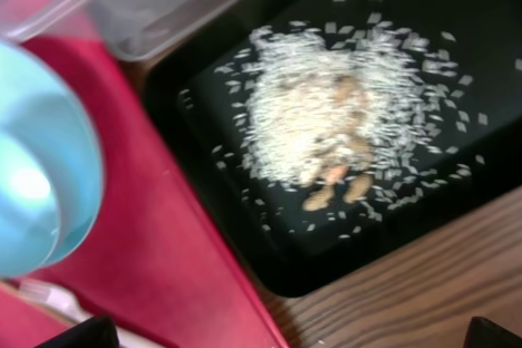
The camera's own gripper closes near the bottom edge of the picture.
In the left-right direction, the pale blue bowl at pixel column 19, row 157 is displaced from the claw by twenty-three centimetres left.
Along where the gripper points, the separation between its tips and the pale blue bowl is twenty-one centimetres.
